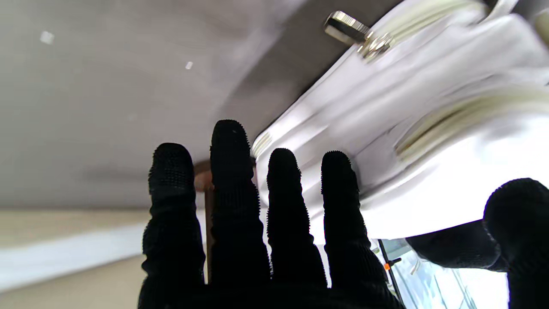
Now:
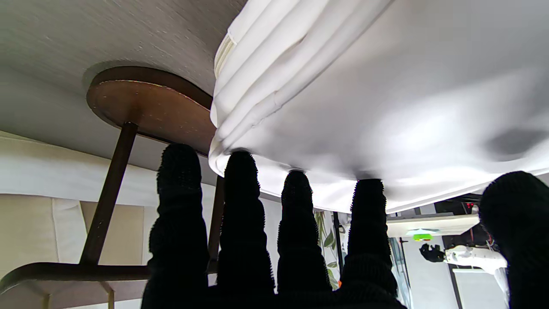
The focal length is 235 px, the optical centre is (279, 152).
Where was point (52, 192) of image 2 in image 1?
hidden
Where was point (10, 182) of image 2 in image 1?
[124, 244]
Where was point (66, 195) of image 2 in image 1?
hidden
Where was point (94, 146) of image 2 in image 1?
hidden
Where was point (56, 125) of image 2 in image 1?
[148, 196]
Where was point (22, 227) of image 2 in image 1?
[142, 274]
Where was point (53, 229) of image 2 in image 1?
hidden
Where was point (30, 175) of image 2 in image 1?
[134, 235]
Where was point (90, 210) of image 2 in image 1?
hidden
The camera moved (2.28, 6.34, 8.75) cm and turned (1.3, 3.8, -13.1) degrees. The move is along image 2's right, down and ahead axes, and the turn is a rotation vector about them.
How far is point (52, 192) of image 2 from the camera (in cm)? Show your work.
In image 1: hidden, so can't triangulate
Estimated depth ≈ 33.7 cm
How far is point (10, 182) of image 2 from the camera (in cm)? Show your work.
In image 1: (124, 244)
Lens distortion: too large to triangulate
Estimated depth ≈ 30.6 cm
